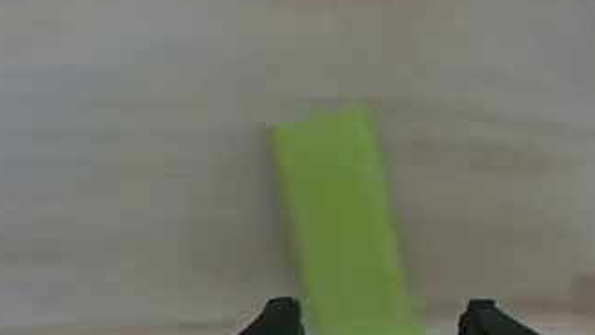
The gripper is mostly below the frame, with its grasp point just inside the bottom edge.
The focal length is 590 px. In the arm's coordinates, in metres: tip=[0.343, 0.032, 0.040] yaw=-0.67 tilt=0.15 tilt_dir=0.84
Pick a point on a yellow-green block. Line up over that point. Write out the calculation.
Yellow-green block: pixel (363, 319)
Where the gripper would land: (369, 270)
Gap right in the image ~ -0.001 m
Gap up in the image ~ -0.013 m
Image right, in the arm's axes = (cos(yaw), sin(yaw)) = (cos(-0.67), sin(-0.67)) = (0.784, -0.621)
Image up, in the arm's axes = (-sin(yaw), cos(yaw)) = (0.621, 0.784)
Move = gap right * image right + gap up * image up = -0.001 * (0.784, -0.621) + (-0.013) * (0.621, 0.784) = (-0.009, -0.010) m
Target = tip + move = (0.343, 0.032) + (-0.009, -0.010) = (0.334, 0.022) m
Length of the move = sqrt((-0.009)**2 + (-0.010)**2) = 0.013 m
Already lined up (within 0.02 m)? 0.013 < 0.02, so yes
